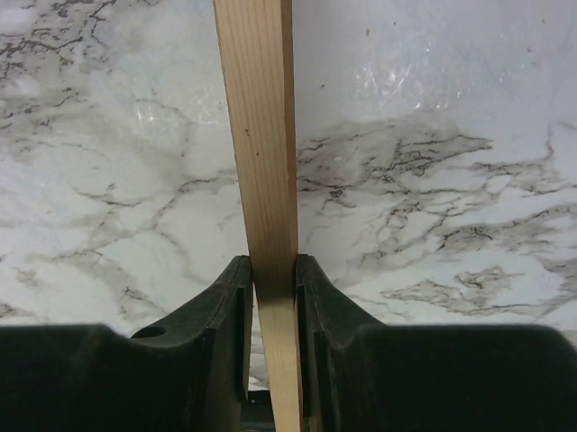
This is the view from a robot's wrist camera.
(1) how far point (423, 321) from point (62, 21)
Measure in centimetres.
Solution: 23.3 cm
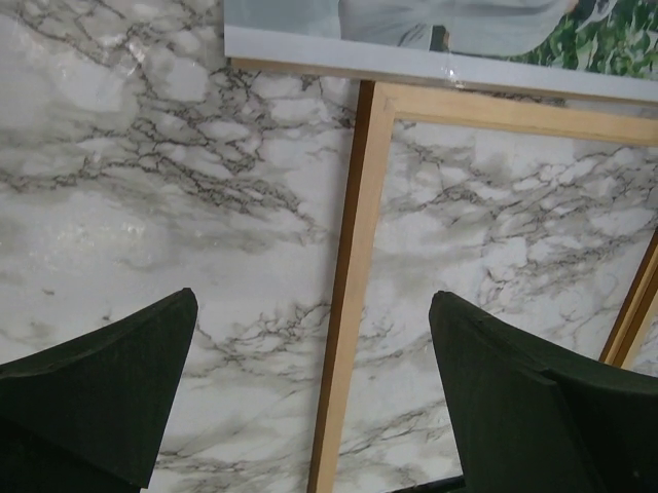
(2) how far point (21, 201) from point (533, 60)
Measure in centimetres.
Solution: 30.9 cm
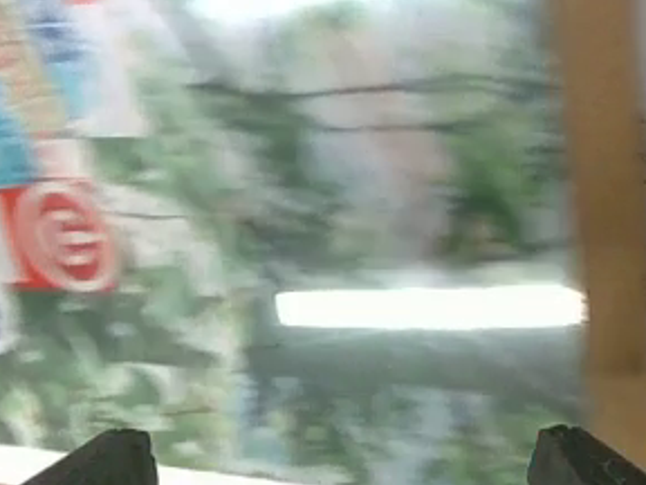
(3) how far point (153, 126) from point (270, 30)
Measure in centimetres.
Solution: 3.6 cm
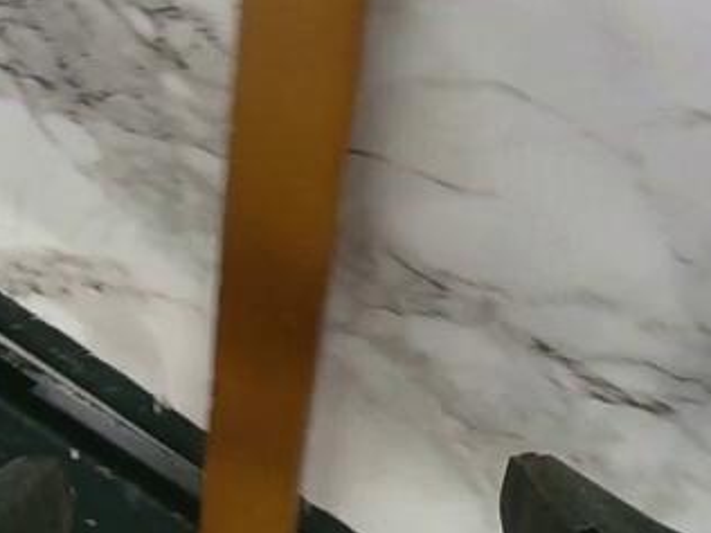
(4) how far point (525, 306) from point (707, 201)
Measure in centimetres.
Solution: 3.7 cm
